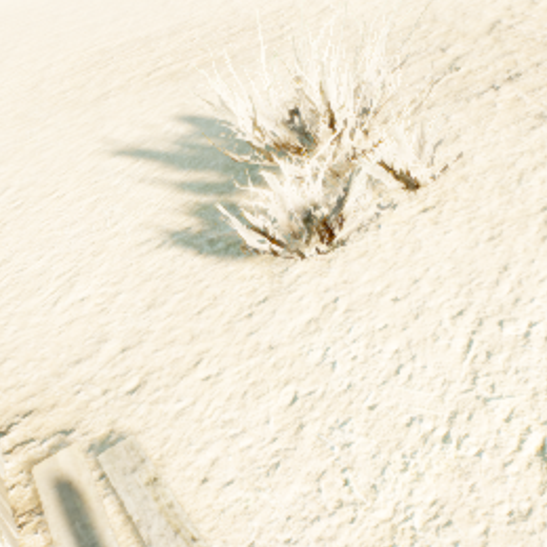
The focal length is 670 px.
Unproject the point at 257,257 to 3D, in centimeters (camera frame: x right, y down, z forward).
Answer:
(-9, -9, 455)

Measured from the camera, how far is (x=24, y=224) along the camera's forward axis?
20.4 feet

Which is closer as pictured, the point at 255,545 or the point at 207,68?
the point at 255,545

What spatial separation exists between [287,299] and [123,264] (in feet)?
5.11

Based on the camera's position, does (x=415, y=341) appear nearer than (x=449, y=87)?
Yes

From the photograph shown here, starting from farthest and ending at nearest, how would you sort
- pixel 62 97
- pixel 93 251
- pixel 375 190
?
pixel 62 97 → pixel 93 251 → pixel 375 190

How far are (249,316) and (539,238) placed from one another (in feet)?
5.74

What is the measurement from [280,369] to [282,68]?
5782 mm

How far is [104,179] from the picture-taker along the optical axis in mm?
6676

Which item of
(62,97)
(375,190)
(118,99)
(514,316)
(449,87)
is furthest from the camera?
(62,97)

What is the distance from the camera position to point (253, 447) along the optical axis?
3.04m

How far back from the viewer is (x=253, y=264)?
14.7ft

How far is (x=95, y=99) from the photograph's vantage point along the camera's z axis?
31.3ft

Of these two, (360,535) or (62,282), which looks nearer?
(360,535)

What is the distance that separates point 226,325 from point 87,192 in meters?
3.11

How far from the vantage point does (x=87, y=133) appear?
8.22 m

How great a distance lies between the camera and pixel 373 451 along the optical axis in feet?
9.26

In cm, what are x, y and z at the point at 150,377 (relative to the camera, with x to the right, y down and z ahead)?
(-67, 58, 372)

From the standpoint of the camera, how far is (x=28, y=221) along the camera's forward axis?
6250mm

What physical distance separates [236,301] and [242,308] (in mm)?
99

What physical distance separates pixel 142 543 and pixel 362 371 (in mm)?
1286

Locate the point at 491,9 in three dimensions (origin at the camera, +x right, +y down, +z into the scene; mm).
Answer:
(2664, -3177, 8251)

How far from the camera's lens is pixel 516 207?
4204 millimetres
